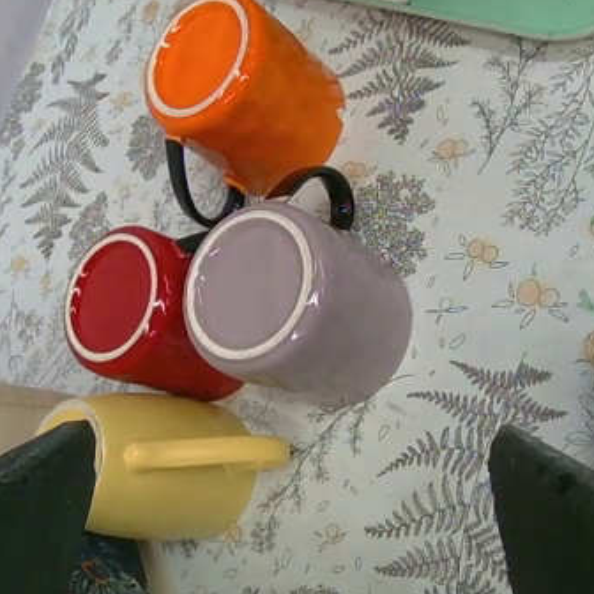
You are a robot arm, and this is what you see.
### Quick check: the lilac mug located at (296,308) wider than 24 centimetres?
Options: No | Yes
No

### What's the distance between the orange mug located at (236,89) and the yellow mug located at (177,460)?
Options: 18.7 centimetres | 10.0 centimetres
18.7 centimetres

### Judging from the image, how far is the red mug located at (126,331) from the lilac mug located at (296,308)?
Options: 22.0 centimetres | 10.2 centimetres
10.2 centimetres

